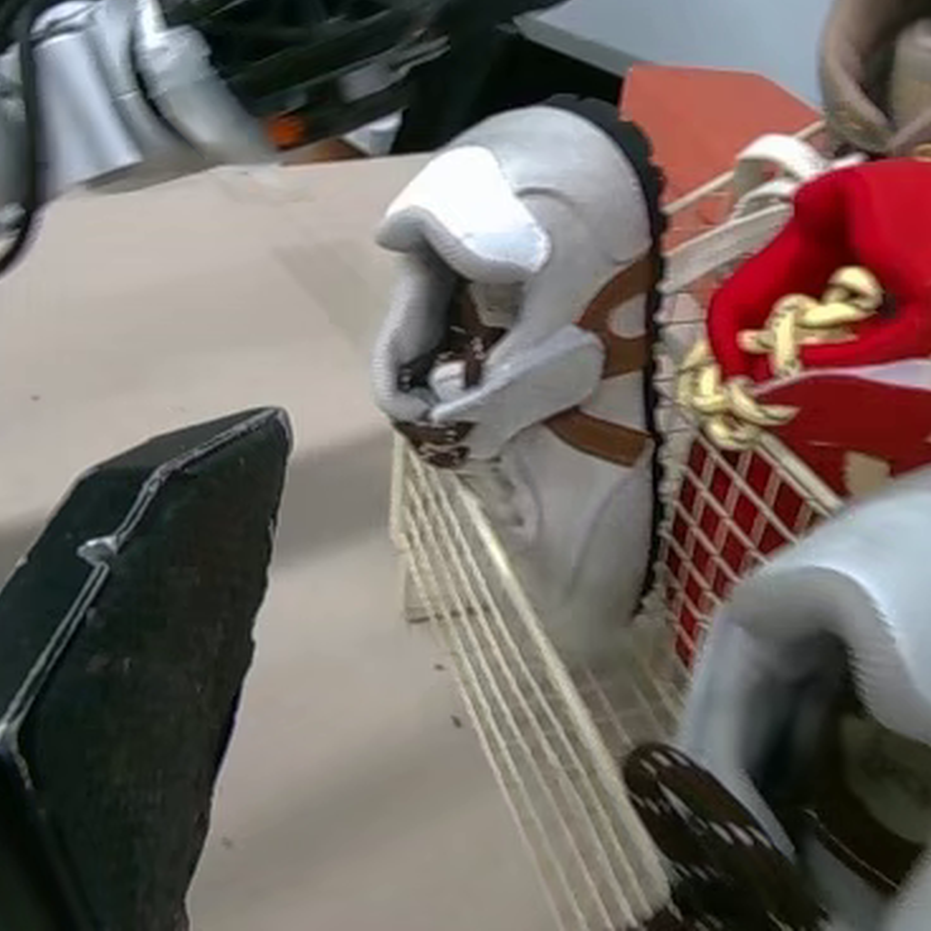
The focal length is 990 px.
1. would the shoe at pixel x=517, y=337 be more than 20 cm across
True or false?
false
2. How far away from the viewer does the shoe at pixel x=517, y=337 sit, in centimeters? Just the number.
24
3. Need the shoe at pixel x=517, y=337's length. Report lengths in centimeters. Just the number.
13
